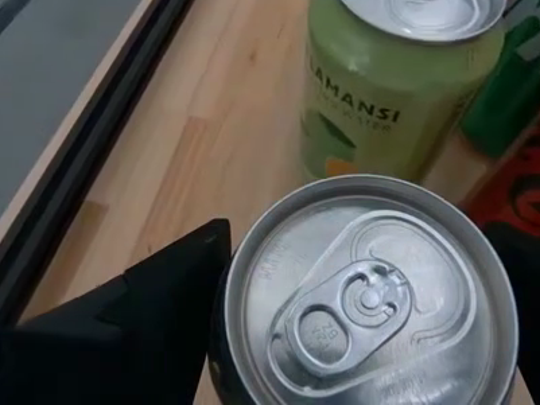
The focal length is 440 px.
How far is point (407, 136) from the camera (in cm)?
14.8
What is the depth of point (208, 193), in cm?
26.9
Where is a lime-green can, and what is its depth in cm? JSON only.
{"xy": [403, 49], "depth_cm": 12.2}
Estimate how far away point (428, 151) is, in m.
0.162
